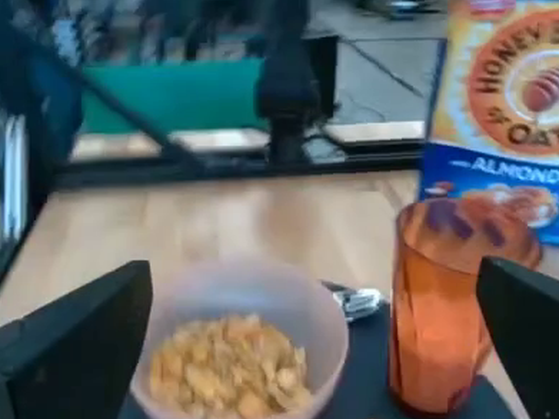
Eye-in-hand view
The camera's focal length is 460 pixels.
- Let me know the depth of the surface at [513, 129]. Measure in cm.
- 49.8 centimeters
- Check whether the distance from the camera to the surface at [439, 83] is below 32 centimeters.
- No
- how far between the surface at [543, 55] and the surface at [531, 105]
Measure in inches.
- 2.0 inches
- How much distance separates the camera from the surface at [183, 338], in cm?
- 39.5 centimeters
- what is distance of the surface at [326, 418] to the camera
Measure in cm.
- 36.1 centimeters
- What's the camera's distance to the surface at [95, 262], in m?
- 0.524 meters
